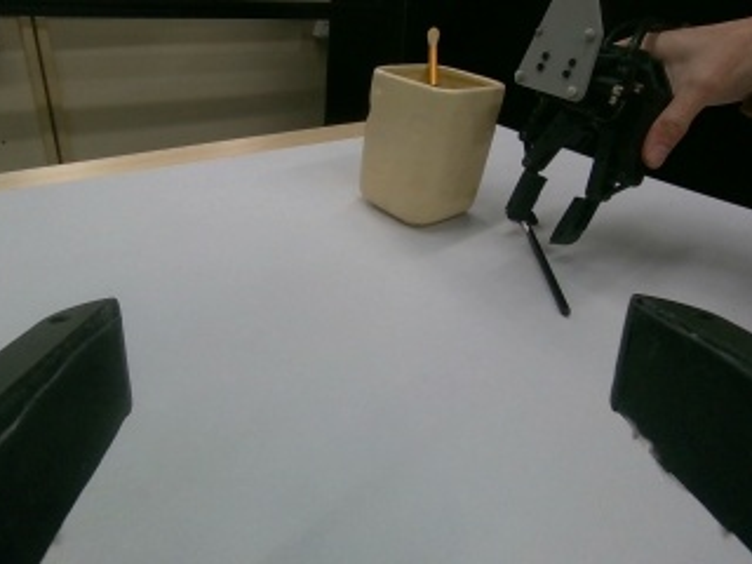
- breadth of the beige cup: 10.0 cm
- the beige cup span: 14.0 cm
- camera depth of the beige cup: 37.0 cm
